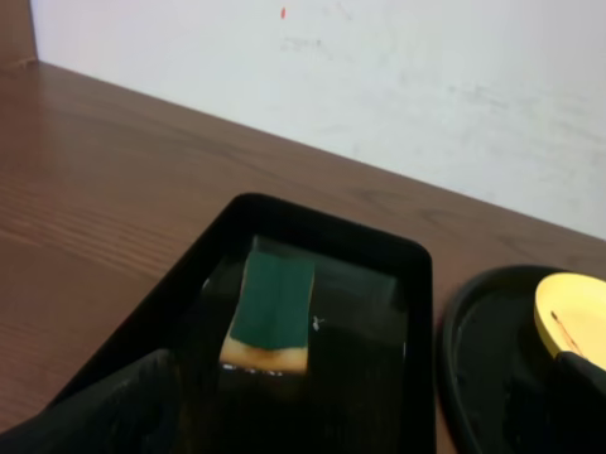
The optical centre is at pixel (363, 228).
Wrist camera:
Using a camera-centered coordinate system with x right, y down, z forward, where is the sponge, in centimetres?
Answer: (-6.4, 7.1, 26.7)
